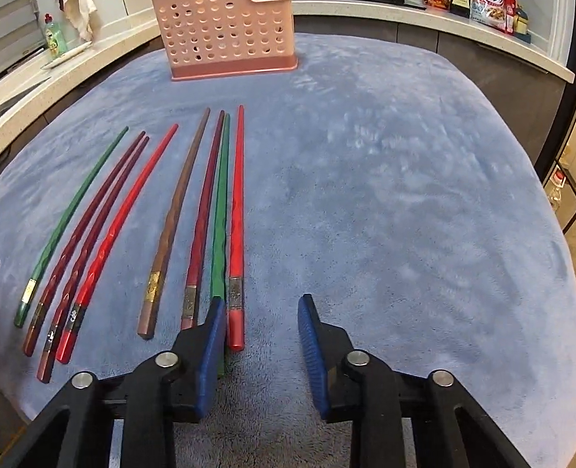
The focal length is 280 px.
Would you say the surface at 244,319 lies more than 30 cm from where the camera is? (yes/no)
No.
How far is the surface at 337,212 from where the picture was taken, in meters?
0.182 m.
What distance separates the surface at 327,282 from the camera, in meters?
0.153 m.
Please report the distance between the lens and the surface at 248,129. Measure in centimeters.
24.8 cm.
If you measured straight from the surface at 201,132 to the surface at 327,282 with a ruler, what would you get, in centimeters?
18.6 cm.
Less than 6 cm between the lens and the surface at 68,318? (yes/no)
No.
